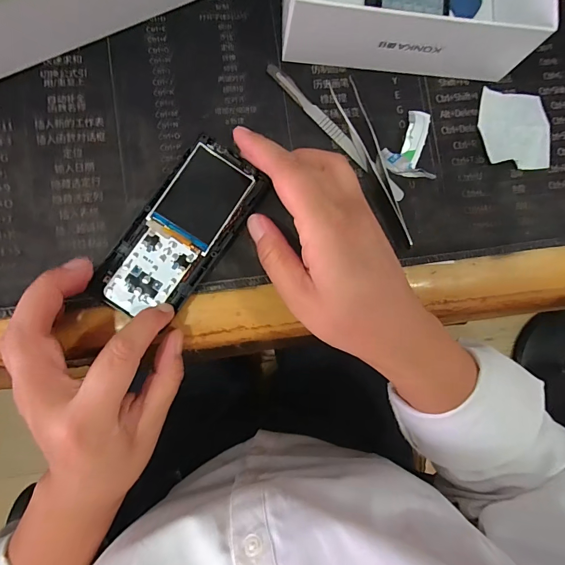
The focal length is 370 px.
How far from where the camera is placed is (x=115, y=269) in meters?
0.234

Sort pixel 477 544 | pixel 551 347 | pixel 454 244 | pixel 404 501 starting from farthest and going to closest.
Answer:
pixel 551 347 → pixel 454 244 → pixel 404 501 → pixel 477 544

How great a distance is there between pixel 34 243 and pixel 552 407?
4.792ft

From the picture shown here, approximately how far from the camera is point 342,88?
27.4 cm

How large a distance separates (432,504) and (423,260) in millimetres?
163

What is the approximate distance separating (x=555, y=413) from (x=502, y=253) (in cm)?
120.6

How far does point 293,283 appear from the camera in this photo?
0.211 m

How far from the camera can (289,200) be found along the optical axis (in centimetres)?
19.8

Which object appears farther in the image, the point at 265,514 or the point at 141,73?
the point at 141,73

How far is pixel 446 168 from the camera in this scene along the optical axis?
0.281 m

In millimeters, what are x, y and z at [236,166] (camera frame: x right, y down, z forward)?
(-30, -77, 245)

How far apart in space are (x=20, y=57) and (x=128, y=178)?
0.099 m

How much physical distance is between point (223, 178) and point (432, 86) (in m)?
0.179

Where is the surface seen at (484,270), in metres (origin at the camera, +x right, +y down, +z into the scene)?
(0.154, -0.009, 0.282)

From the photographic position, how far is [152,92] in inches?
9.99

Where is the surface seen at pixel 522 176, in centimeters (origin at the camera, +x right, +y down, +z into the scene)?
(18.7, -8.3, 29.0)

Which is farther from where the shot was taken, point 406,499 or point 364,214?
point 406,499

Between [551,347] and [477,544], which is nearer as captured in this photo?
[477,544]

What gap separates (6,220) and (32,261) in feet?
0.100

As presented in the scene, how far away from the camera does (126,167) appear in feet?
0.810

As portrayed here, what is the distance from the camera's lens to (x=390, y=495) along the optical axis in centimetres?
24.3

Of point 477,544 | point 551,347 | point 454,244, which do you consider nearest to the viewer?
point 477,544

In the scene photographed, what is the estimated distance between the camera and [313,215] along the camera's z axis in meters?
0.191
